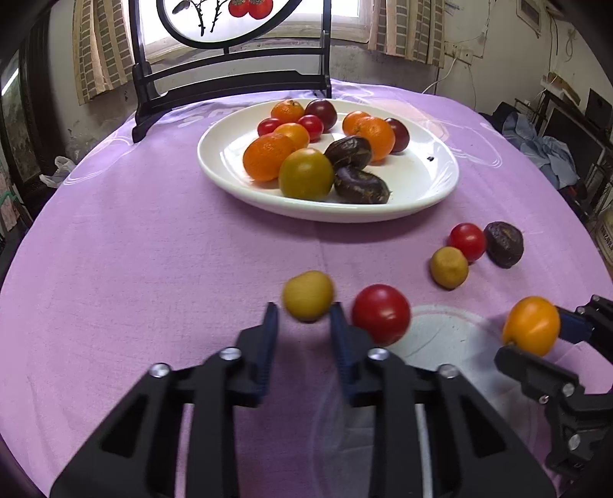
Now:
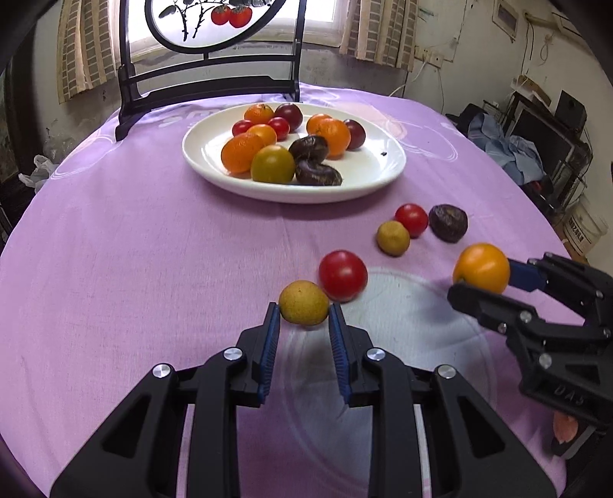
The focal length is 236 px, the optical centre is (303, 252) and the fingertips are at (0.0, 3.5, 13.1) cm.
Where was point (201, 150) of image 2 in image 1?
[220, 154]
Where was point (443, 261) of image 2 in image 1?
[499, 292]
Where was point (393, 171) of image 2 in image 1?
[447, 182]
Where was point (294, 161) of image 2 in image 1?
[331, 168]
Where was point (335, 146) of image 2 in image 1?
[379, 150]
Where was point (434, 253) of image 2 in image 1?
[490, 283]
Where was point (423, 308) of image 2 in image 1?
[477, 353]
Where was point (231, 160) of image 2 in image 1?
[255, 166]
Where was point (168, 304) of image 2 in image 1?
[177, 346]
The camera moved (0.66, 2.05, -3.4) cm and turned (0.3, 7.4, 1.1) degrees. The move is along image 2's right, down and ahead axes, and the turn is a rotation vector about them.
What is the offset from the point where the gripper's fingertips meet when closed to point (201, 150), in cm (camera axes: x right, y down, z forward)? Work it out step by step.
Same point in image 1: (220, 154)
Lens distortion: too large to triangulate
Depth ≈ 23.2 cm
Right of the camera ≈ -11.5 cm
Down from the camera ≈ -11.5 cm
Offset = (right, down, depth) − fingertips = (-11.5, -11.5, 23.2) − (0.0, 3.5, 13.1) = (-11.5, -15.0, 10.1) cm
Between the fingers? no
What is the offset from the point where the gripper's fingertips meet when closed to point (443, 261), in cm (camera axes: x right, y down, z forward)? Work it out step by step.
Same point in image 1: (499, 292)
Lens distortion: too large to triangulate
Depth ≈ 18.4 cm
Right of the camera ≈ 12.6 cm
Down from the camera ≈ 0.8 cm
Offset = (right, down, depth) − fingertips = (12.6, 0.8, 18.4) − (0.0, 3.5, 13.1) = (12.6, -2.7, 5.3) cm
Between the fingers? no
